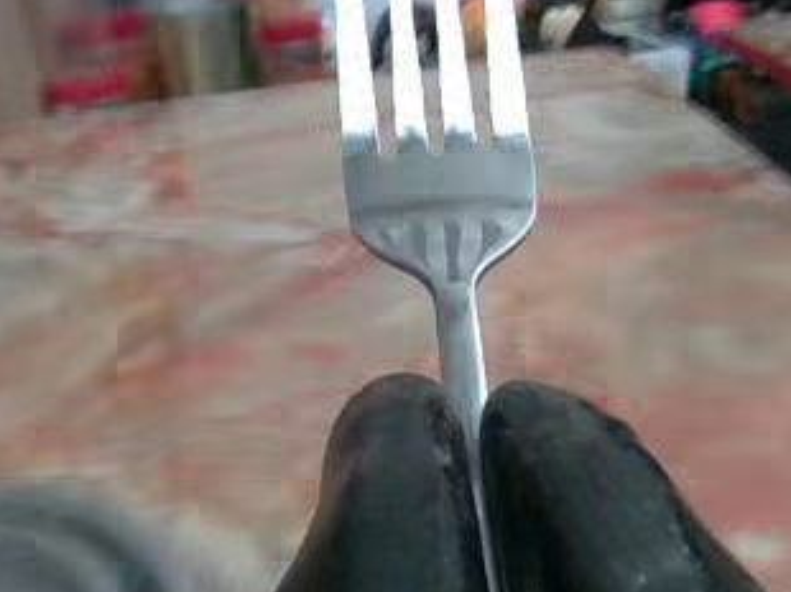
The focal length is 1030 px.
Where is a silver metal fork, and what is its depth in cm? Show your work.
Location: (445, 210)
Endpoints: (344, 183), (532, 159)
Size in pixels = sqrt((532 - 344)^2 + (183 - 159)^2) = 190 px
True size: about 2.3 cm
Distance = focal length * true size / size in pixels = 1030 * 2.3 / 190 = 12.5 cm
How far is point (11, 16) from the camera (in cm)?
89.6
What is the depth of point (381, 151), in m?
0.133
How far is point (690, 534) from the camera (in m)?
0.068
